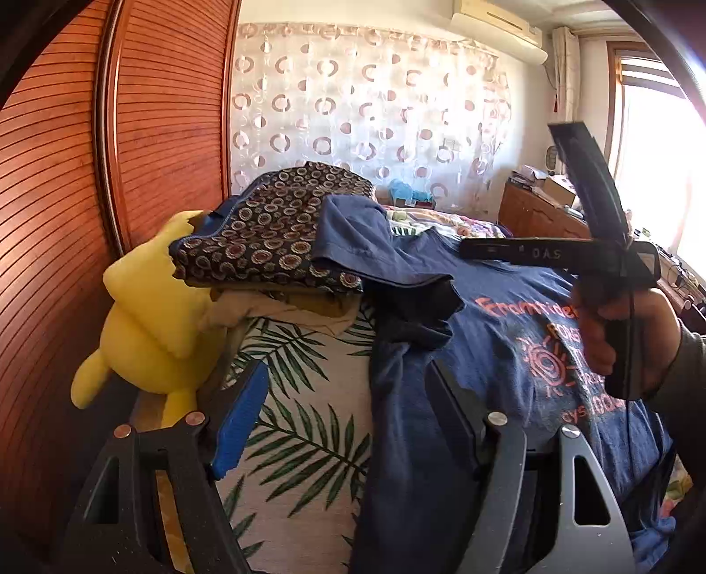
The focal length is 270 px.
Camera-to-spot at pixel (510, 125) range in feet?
5.1
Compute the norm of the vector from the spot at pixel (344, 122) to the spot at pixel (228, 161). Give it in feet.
3.4
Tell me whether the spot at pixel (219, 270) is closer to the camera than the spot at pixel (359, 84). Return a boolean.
true
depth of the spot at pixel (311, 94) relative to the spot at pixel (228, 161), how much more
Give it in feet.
1.6
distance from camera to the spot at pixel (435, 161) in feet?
5.9
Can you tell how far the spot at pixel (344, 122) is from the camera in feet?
5.5
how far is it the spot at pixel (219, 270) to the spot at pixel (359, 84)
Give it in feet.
6.5
